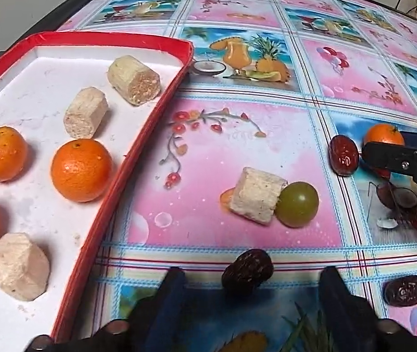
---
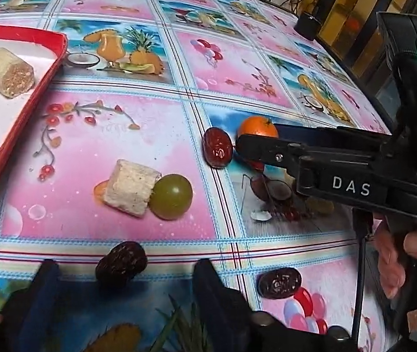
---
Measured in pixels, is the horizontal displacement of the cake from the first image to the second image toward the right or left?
left

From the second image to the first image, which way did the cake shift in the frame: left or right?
right

